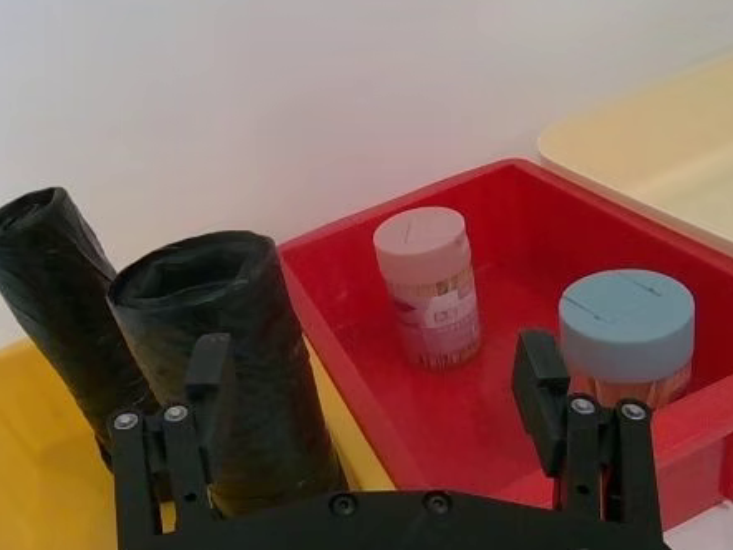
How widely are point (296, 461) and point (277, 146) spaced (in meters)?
0.272

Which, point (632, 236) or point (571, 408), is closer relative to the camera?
point (571, 408)

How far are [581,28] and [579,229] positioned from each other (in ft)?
0.603

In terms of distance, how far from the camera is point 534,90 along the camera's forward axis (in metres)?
0.495

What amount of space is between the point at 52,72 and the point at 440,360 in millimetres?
273

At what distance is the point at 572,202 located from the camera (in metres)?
0.380

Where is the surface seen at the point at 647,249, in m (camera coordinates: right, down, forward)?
(0.140, -0.013, 0.327)

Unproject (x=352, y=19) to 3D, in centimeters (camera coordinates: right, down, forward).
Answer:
(-0.9, -16.7, 42.9)

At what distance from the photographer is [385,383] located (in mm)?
372

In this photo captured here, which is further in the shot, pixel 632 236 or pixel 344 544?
pixel 632 236

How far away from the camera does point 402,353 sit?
15.46 inches

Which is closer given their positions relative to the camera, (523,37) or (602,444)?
(602,444)

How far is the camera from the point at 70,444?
1.242 feet

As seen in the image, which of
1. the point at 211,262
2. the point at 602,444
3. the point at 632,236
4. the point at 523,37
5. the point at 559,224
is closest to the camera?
the point at 602,444

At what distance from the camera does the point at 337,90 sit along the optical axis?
44.2 centimetres

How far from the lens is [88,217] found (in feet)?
1.312

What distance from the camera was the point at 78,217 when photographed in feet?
0.924

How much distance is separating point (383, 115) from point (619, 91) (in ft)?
0.634

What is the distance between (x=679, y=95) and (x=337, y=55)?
0.846 ft

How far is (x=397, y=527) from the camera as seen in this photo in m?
0.117

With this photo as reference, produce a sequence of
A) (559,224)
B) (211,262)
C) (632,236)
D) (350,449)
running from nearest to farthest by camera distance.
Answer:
(211,262) < (350,449) < (632,236) < (559,224)

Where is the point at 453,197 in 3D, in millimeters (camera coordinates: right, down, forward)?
(56, -50, 427)

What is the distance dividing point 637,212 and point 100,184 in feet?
1.017
